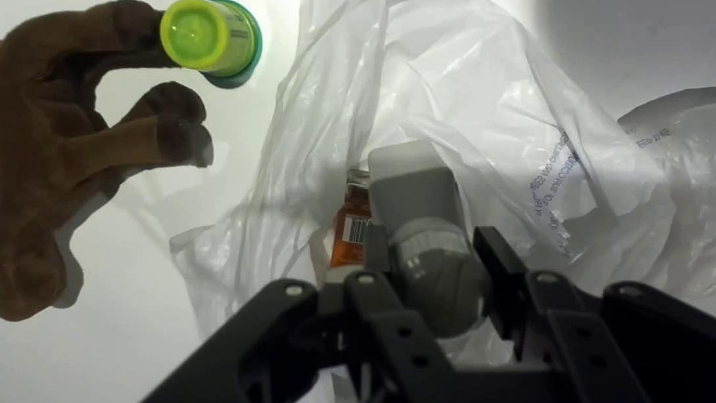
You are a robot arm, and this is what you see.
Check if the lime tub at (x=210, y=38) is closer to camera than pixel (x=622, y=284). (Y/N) N
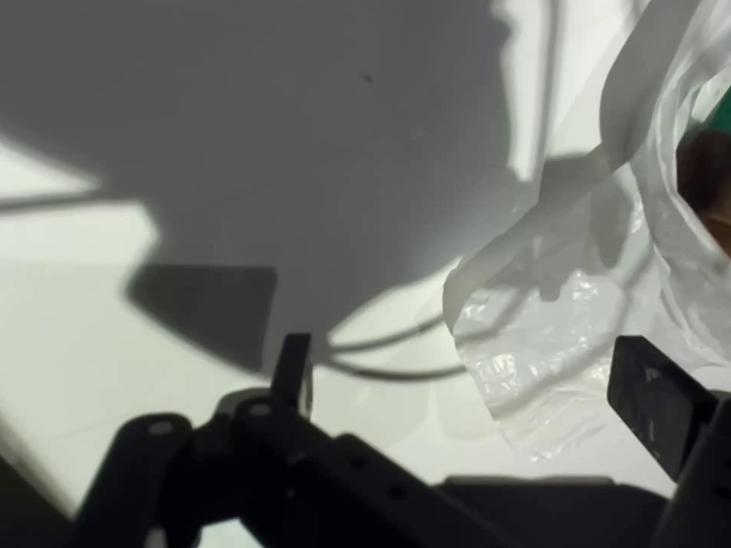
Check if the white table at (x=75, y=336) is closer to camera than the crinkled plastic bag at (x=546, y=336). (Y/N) Y
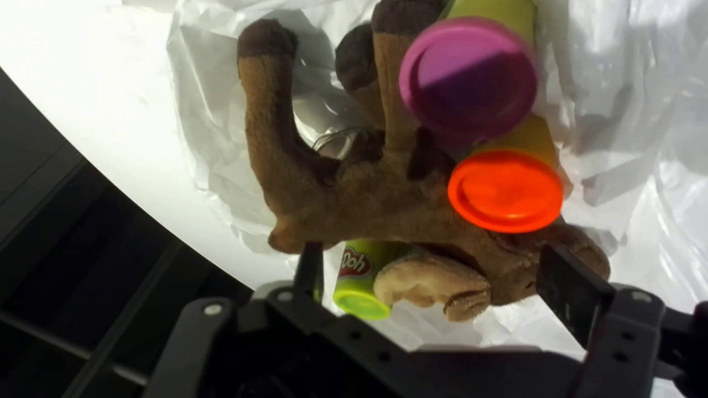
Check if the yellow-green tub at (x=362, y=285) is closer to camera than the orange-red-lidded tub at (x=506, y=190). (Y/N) N
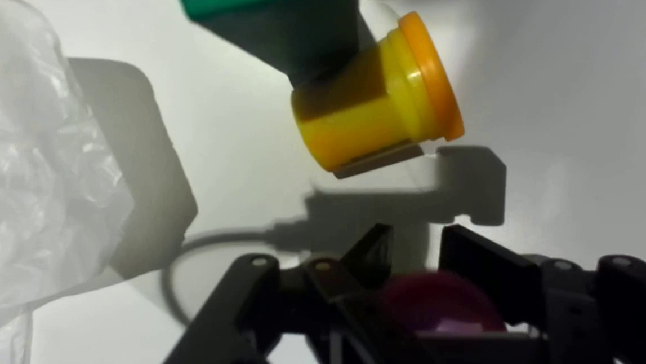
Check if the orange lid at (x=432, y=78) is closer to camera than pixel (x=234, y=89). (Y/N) Y
